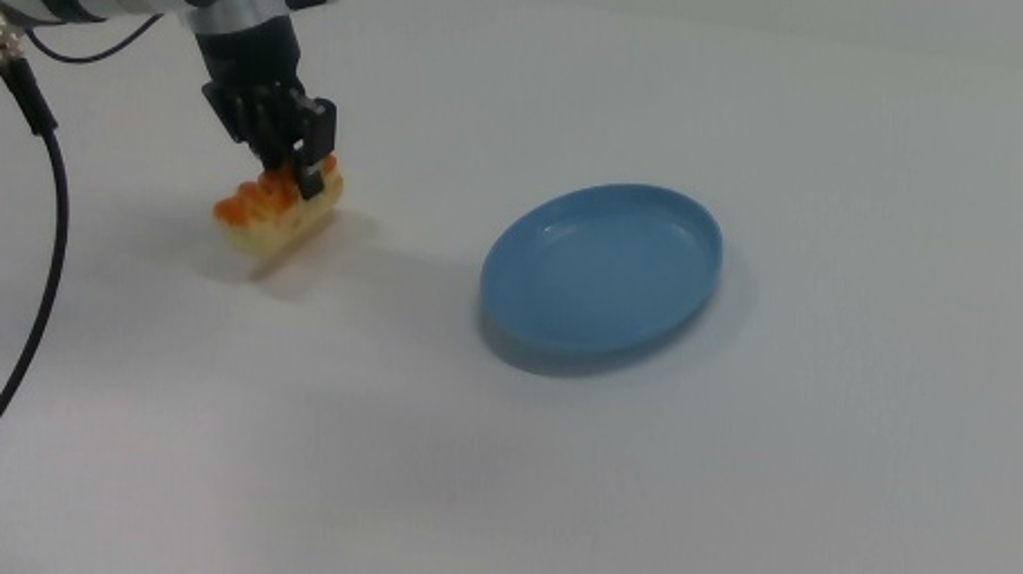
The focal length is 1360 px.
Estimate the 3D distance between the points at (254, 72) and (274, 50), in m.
0.024
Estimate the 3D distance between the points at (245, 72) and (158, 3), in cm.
14.7
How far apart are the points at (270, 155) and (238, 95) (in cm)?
7.5
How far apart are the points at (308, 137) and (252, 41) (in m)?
0.096
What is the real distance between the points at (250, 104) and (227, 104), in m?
0.043
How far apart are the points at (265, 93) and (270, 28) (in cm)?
6.6
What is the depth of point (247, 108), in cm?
115.9
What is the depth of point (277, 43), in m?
1.112
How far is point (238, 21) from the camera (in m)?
1.078
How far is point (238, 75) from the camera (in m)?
1.108
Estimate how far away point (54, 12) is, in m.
0.976
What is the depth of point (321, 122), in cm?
113.6
